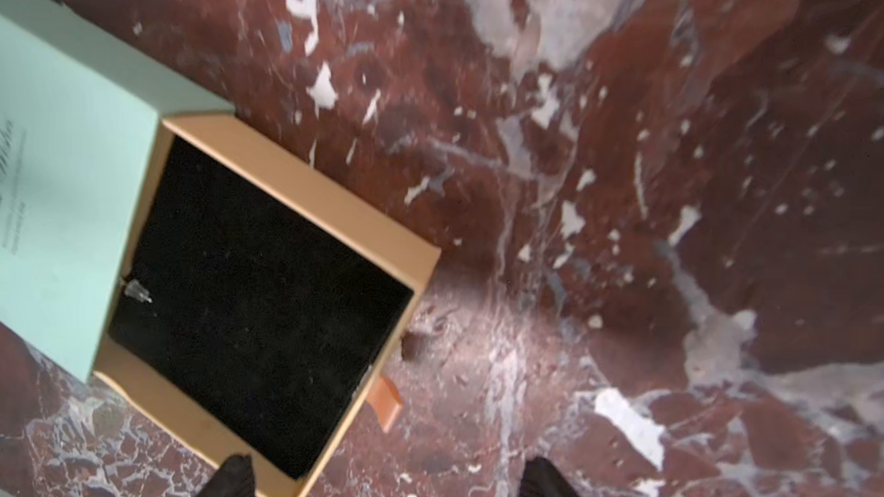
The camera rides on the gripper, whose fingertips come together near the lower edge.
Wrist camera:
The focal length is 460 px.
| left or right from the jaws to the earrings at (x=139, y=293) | Left. |
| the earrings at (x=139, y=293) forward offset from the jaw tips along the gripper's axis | 6.0 centimetres. |
